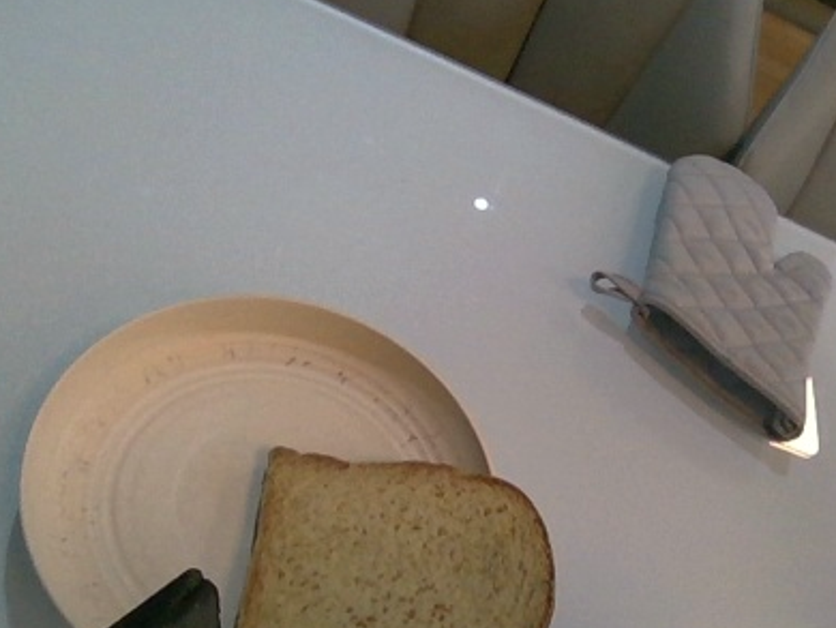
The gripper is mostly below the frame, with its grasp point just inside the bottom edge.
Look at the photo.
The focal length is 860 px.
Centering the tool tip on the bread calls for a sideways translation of 5 centimetres to the left.
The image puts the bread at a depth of 38 centimetres.
